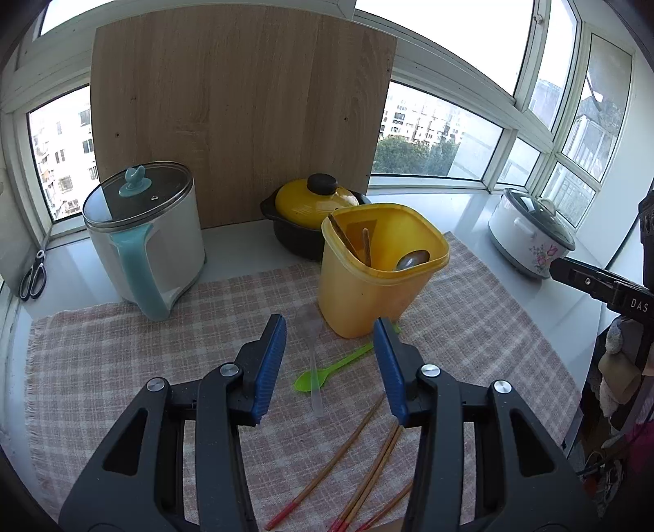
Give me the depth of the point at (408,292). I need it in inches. About 11.0in.
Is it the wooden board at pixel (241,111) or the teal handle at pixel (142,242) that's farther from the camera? Looks like the wooden board.
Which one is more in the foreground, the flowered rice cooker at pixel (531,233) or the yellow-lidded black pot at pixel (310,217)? The yellow-lidded black pot is closest.
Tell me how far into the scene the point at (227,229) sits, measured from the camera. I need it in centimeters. 45.4cm from the camera.
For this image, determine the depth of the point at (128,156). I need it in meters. I'd say 0.289m.
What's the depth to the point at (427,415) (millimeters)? Its depth is about 64mm.
